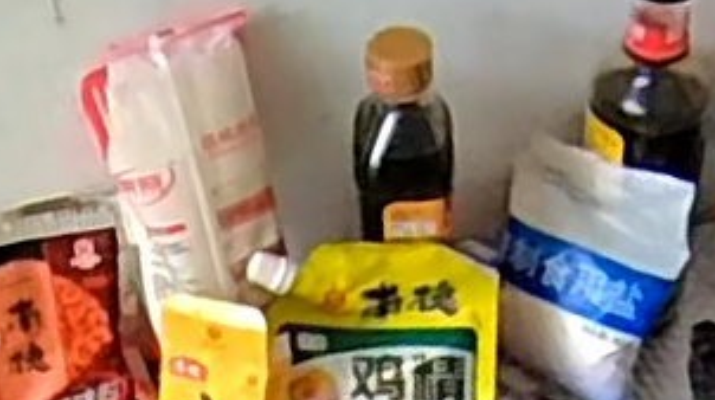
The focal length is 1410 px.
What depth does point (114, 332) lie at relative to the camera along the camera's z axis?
792mm

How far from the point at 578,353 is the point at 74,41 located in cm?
32.9

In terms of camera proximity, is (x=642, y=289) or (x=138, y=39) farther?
(x=642, y=289)

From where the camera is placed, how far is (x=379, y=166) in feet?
2.25

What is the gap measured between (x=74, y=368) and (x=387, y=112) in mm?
244

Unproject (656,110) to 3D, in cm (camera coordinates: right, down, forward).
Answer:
(15.7, -4.7, 75.5)

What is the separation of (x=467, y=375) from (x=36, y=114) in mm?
260

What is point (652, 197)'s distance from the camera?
76.7 cm

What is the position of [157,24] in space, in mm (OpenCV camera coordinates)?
(-99, -87, 692)

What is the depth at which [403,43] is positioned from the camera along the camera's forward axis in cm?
67.6

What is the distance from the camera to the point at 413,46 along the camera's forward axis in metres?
0.68

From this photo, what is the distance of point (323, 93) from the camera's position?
0.76m

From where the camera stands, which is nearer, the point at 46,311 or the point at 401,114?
the point at 401,114

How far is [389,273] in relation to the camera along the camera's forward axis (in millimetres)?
729

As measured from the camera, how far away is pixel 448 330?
746mm

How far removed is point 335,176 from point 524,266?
0.385 ft

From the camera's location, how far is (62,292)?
77.5 centimetres

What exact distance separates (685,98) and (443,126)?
0.452ft

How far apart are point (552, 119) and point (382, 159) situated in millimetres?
167

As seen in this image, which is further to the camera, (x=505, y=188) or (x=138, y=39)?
(x=505, y=188)

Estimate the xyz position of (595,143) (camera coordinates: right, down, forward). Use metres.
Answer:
(0.127, -0.031, 0.769)
